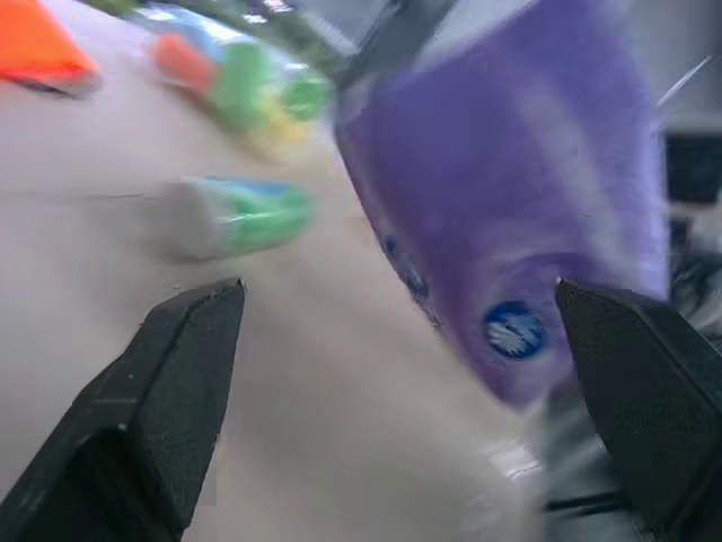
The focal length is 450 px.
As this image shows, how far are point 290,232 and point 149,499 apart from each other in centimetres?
31.1

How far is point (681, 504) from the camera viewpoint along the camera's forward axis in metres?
0.063

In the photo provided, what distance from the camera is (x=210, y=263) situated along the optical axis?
28.9cm

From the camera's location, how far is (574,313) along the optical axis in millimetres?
94

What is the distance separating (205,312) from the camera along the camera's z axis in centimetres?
7.9

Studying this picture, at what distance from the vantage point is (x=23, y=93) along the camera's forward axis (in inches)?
12.14

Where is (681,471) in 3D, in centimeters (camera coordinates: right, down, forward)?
(4.5, 2.8, 6.2)

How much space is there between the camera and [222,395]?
3.34 inches

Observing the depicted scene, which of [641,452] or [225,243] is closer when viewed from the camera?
[641,452]

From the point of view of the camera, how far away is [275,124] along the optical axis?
47.6cm

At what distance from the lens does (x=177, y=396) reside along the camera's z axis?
66 millimetres

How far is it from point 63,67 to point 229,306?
0.351m

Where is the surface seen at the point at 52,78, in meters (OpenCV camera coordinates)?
(-0.225, -0.142, 0.320)

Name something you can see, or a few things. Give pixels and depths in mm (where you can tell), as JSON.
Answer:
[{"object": "purple tissue pack", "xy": [520, 192]}, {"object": "orange pouch", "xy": [40, 44]}, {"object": "beige table", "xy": [339, 451]}, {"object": "small green cylinder", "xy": [243, 216], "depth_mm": 290}]

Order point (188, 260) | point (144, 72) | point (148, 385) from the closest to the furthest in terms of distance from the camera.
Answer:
1. point (148, 385)
2. point (188, 260)
3. point (144, 72)

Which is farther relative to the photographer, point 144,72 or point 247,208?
point 144,72

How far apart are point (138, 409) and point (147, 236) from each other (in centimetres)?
24.2

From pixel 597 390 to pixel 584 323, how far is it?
14 millimetres
